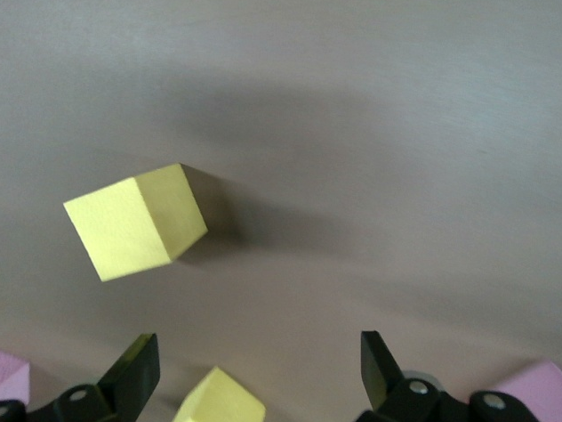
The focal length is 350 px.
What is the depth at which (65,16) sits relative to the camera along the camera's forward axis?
0.256 metres

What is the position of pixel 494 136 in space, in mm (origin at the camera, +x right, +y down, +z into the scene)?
(139, -48, 221)

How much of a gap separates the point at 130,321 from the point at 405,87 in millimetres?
312

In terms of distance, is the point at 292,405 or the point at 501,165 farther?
the point at 292,405

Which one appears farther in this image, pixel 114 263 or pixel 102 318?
pixel 102 318

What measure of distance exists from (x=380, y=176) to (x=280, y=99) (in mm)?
89

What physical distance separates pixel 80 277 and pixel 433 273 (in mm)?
313

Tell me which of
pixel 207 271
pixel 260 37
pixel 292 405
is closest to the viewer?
pixel 260 37

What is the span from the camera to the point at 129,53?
25.4cm

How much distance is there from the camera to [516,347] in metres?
0.258

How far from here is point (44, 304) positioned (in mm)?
344

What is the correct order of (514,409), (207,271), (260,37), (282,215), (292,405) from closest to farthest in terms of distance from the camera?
1. (514,409)
2. (260,37)
3. (282,215)
4. (207,271)
5. (292,405)

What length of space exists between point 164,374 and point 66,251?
0.152 meters

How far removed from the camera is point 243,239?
0.916 feet

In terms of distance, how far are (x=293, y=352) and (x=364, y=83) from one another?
22.6cm

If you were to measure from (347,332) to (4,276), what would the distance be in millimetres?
339

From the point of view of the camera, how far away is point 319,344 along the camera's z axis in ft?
0.963

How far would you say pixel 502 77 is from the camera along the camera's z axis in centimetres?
21.0

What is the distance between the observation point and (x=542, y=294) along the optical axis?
0.243 meters

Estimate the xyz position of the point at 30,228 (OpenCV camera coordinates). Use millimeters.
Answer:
(-235, 16, 321)

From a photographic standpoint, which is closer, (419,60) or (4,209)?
(419,60)

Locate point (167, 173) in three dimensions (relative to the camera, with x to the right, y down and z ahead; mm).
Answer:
(-83, -28, 251)

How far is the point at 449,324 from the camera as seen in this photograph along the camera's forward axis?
0.264 meters
